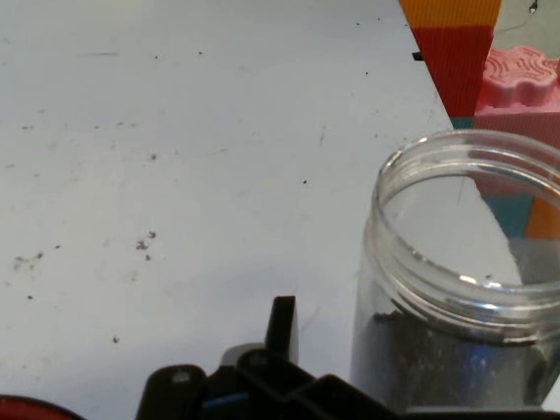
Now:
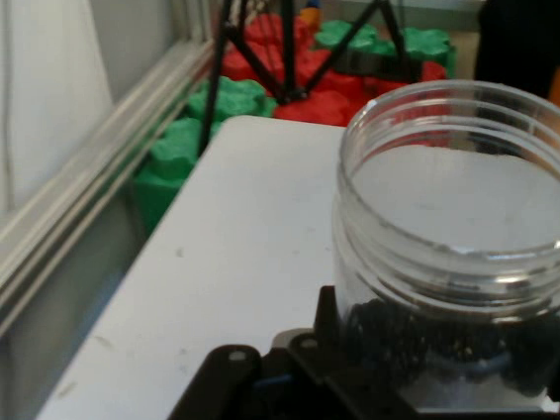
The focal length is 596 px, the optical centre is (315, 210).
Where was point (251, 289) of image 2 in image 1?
out of view
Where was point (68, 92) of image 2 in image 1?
out of view
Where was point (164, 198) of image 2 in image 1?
out of view
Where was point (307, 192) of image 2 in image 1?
out of view
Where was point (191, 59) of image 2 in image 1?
out of view
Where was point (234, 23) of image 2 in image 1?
out of view
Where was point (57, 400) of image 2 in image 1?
out of view
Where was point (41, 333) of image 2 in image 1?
out of view
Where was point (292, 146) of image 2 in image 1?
out of view
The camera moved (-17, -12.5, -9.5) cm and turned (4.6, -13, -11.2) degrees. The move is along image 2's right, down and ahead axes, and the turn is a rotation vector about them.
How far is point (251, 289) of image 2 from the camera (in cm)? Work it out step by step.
Match in image 1: out of view, so can't triangulate
Estimated depth ≈ 60.3 cm
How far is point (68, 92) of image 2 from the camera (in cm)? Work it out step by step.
Match in image 1: out of view, so can't triangulate
Estimated depth ≈ 82.6 cm
